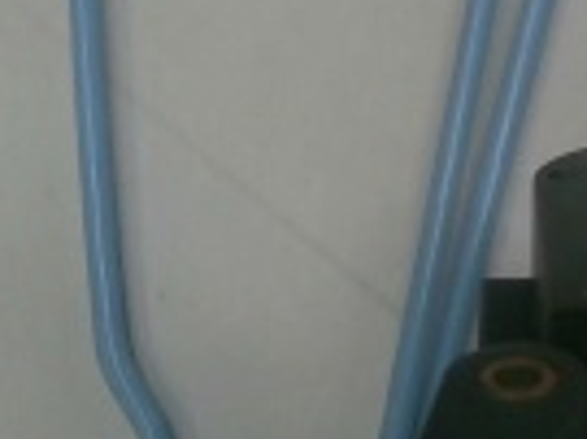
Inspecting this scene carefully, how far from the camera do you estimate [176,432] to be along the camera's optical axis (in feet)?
0.495

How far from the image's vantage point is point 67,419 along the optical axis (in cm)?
15.7

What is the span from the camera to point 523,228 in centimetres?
14.0

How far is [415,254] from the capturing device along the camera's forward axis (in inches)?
5.68

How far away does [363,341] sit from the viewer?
0.144m

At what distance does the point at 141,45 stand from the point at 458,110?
5.6 cm

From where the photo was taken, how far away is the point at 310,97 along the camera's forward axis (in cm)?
15.6

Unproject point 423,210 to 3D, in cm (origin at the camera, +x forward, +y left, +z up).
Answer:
(14.5, -2.0, 0.1)

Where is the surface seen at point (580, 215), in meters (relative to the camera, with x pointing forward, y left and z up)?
(0.081, -0.025, 0.000)

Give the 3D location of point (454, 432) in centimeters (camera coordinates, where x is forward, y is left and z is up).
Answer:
(6.0, -1.0, -1.4)

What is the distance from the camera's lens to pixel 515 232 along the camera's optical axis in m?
0.140

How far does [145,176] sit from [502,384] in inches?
4.16

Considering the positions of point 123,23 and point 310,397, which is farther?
point 123,23

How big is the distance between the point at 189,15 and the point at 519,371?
11.5 centimetres

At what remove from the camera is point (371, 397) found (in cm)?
14.2

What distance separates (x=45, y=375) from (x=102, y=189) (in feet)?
0.098

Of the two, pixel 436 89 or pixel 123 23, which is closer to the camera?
pixel 436 89

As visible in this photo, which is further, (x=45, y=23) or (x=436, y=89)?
(x=45, y=23)

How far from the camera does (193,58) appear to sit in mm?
165

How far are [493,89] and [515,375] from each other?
0.087 m

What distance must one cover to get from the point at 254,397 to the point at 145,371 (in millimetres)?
18
